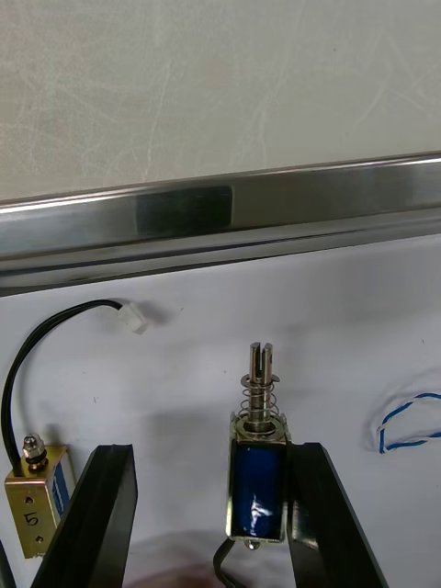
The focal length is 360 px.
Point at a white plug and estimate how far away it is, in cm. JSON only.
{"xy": [132, 315], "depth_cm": 11.2}
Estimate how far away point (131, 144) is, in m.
0.104
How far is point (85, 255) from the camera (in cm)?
8.5
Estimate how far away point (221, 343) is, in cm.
11.6
